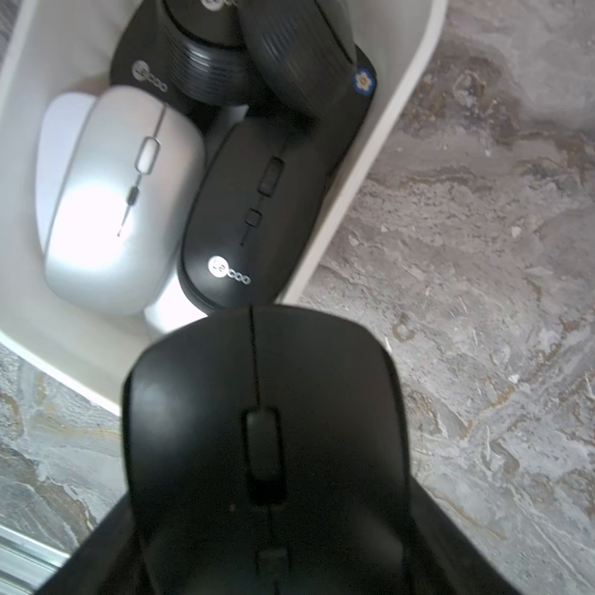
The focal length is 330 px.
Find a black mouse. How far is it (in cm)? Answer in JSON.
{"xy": [259, 199], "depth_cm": 15.2}
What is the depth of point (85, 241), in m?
0.161
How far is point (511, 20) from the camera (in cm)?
18.4
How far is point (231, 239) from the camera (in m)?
0.156
